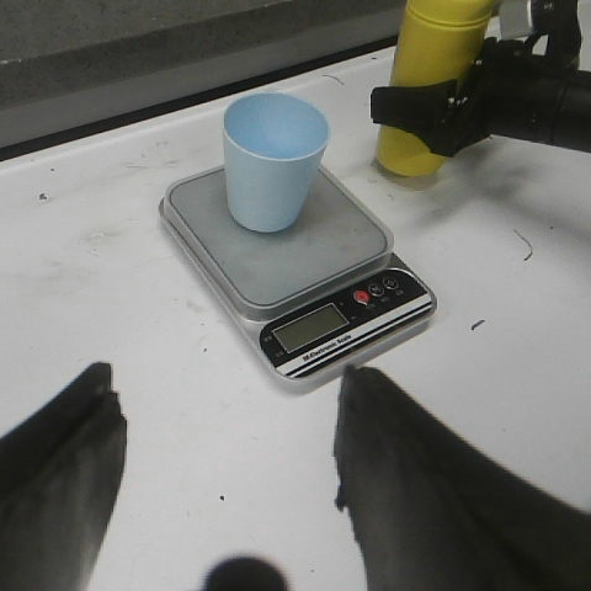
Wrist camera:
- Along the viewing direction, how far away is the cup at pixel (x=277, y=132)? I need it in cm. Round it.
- 45 cm
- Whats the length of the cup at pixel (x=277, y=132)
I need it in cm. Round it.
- 10 cm
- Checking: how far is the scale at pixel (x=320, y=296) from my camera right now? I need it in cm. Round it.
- 44 cm
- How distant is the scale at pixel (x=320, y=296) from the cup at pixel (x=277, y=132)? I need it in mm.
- 126 mm
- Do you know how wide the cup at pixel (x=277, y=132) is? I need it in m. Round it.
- 0.06 m
